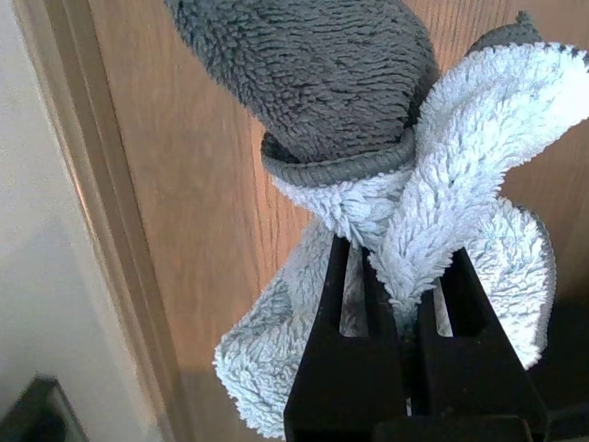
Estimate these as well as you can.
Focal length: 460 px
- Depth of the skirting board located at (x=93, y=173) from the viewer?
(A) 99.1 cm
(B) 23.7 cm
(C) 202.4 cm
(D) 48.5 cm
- (D) 48.5 cm
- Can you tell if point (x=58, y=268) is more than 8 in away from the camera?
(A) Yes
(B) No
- (A) Yes
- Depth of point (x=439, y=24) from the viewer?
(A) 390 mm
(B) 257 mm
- (A) 390 mm
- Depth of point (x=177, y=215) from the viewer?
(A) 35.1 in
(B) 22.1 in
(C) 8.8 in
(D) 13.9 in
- (B) 22.1 in
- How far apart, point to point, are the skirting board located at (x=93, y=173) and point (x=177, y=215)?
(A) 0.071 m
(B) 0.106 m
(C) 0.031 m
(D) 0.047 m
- (B) 0.106 m
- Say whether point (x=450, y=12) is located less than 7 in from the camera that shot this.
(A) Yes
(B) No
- (B) No
